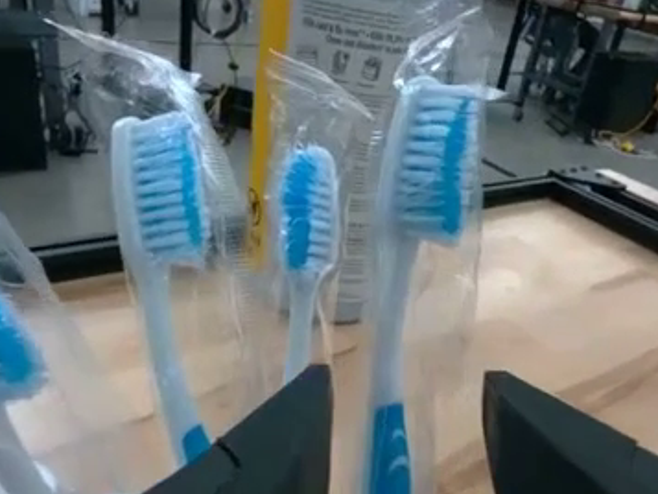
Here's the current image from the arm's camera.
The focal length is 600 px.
the wrapped toothbrush near (415,229) depth estimate:
4.3 in
the wrapped toothbrush near (415,229) vertical alignment error from the tool axis, hand camera:
up: 1.1 in
